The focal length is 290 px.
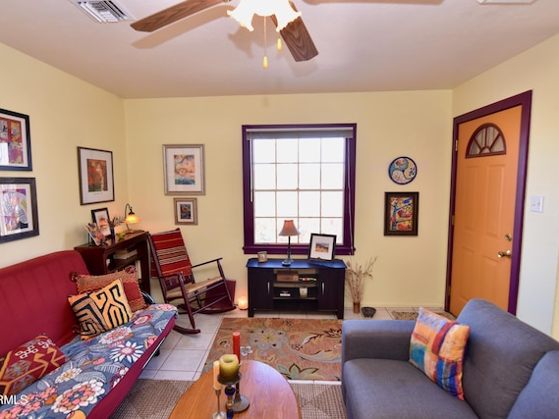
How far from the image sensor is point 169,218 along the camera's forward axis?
3.49 meters

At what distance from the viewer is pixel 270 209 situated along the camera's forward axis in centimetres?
351

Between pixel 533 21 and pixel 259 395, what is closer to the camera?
pixel 259 395

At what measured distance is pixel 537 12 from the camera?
1.73m

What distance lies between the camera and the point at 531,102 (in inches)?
86.9

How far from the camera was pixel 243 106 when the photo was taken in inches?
131

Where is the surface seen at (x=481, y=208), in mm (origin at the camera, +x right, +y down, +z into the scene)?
(1904, -9, 2769)

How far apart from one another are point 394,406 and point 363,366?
34cm

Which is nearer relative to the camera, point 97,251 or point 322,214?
point 97,251

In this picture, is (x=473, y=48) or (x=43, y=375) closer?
(x=43, y=375)

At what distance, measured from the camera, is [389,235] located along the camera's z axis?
3417 millimetres

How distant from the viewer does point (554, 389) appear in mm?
1116

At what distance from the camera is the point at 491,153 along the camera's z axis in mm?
2632

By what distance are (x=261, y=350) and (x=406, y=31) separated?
272 cm

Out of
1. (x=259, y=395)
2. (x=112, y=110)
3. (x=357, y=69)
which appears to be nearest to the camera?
(x=259, y=395)

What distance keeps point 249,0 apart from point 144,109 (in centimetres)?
273

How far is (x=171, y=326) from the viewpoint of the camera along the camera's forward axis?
236cm

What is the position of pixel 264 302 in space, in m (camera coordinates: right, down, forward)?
(-0.17, 1.04, 3.22)

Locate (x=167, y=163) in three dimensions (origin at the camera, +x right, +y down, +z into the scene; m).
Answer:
(-1.34, -0.55, 3.41)

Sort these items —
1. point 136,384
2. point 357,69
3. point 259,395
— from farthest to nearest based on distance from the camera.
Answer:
point 357,69
point 136,384
point 259,395

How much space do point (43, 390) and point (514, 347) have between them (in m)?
2.36

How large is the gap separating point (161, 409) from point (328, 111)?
3.14 metres

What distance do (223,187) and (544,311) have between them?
305cm
